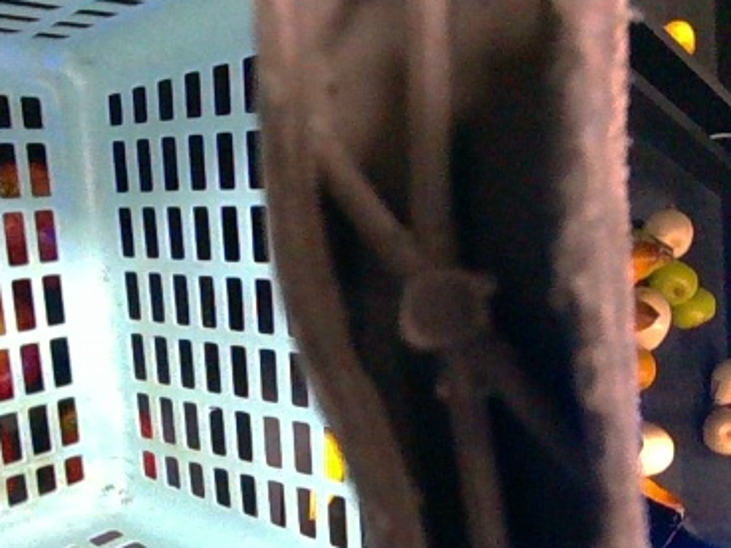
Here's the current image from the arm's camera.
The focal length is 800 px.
- Range to the point at <237, 88>? Tell me briefly.
- Roughly 28.1 centimeters from the viewpoint.
- depth from camera for the point at <118, 16>
Answer in a sentence.
- Its depth is about 29.4 centimeters.
- Where along the depth axis is the point at <92, 300>, counting from the camera? Tell me briefly.
- 34.6 centimeters or so.
- the depth at the point at <144, 132>? Tell me briefly.
- About 32.1 centimeters.
- Quick one: depth of the point at <146, 322>? Answer in a sentence.
- The camera is 34.2 centimeters from the point at <146, 322>.
- How far into the scene is the point at <44, 92>, counting from the camera? Tell me briefly.
- Looks like 32.7 centimeters.
